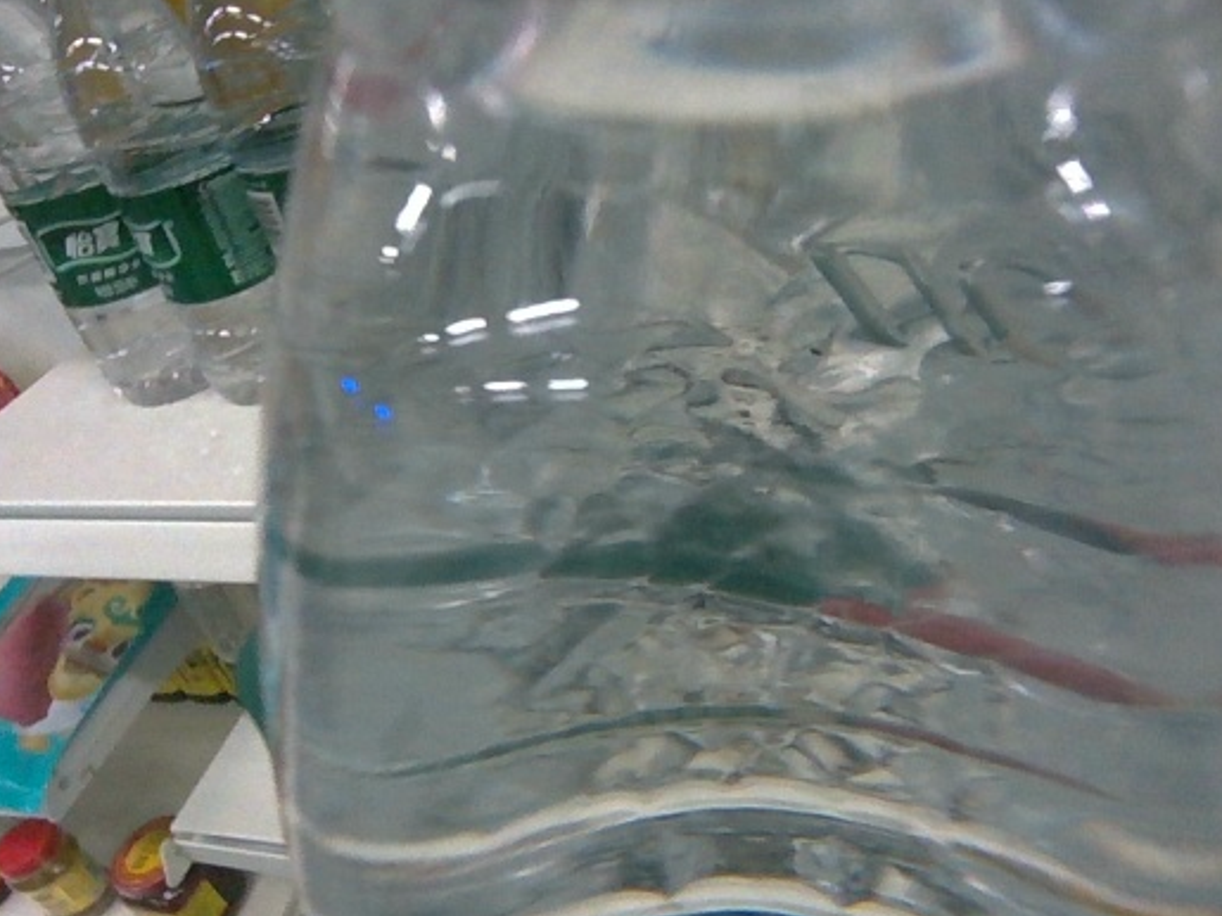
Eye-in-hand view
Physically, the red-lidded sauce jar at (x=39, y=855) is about 113 mm in length.
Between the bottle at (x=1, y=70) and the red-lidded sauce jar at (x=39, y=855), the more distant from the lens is the red-lidded sauce jar.
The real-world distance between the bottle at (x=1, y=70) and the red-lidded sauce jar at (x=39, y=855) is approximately 720 mm.
